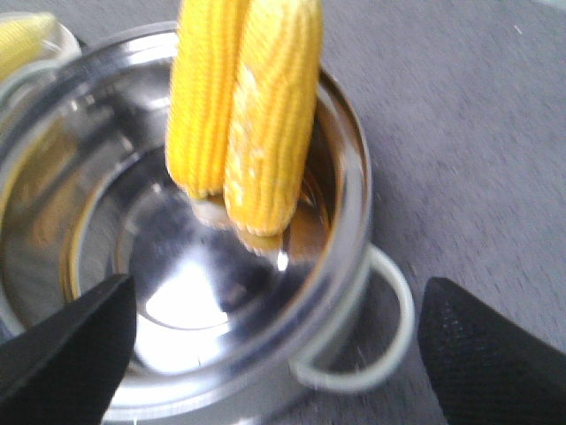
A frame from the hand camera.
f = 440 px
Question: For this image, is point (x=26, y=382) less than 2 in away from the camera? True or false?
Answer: false

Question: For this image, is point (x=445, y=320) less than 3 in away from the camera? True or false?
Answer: false

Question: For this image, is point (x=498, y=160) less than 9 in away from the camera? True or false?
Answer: false

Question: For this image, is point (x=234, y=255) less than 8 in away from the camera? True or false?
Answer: false

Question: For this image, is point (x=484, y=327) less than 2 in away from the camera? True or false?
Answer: false

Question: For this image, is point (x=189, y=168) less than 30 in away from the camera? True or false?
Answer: true

